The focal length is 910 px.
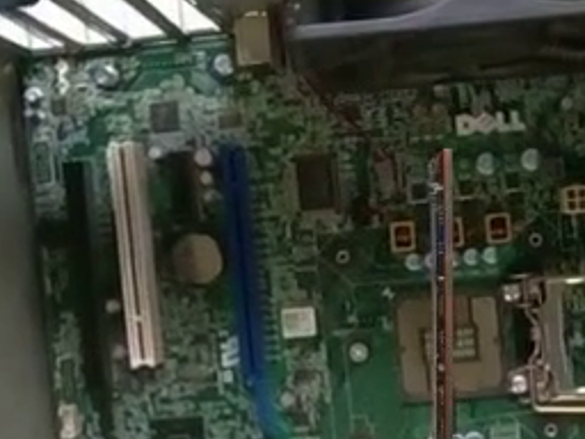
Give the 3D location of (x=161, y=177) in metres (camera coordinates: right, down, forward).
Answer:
(-0.050, -0.016, 0.360)

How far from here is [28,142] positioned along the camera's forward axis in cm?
36.9

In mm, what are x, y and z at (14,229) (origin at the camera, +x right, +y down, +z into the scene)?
(-105, 4, 357)

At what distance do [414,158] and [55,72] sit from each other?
0.475ft

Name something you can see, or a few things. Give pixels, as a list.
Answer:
- ram (442, 353)

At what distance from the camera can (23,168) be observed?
0.369 metres

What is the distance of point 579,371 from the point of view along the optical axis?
13.36 inches

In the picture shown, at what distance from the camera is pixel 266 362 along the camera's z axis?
357mm

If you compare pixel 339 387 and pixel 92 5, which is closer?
pixel 92 5

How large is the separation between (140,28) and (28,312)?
11.7 centimetres

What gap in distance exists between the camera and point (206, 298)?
360mm

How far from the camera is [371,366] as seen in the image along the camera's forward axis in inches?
13.83

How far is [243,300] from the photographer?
1.169 ft

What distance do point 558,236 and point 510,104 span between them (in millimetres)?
54

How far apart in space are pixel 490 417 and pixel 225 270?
11.9cm

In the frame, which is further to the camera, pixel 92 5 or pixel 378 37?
pixel 92 5

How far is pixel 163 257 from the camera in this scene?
0.360 m

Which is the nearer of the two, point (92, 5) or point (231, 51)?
point (92, 5)
